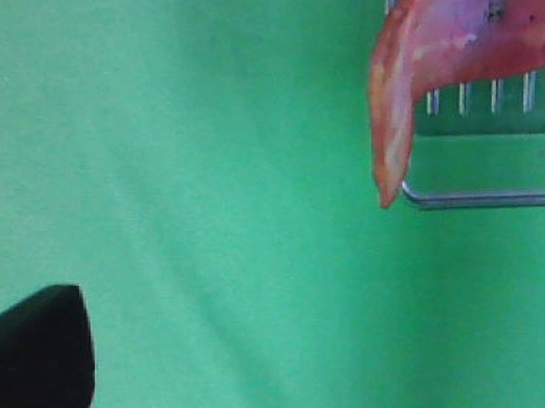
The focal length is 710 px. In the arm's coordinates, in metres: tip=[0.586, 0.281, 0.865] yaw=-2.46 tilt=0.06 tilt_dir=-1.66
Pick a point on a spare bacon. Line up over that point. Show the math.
Spare bacon: pixel (481, 25)
Spot straight below the gripper: (355, 117)
Offset right in the picture ≈ 0.041 m
Offset up in the picture ≈ 0.033 m
Picture right, in the arm's axes = (cos(yaw), sin(yaw)) = (cos(-2.46), sin(-2.46)) = (-0.777, -0.630)
Picture up, in the arm's axes = (-sin(yaw), cos(yaw)) = (0.630, -0.777)
Move = offset right × picture right + offset up × picture up = 0.041 × (-0.777, -0.630) + 0.033 × (0.630, -0.777) = (-0.011, -0.051) m
Goal = tip + move = (0.586, 0.281) + (-0.011, -0.051) = (0.575, 0.230) m
Length of the move = √((-0.011)² + (-0.051)²) = 0.052 m
Lined up before the move (within 0.02 m)? 0.052 ≥ 0.02, so no
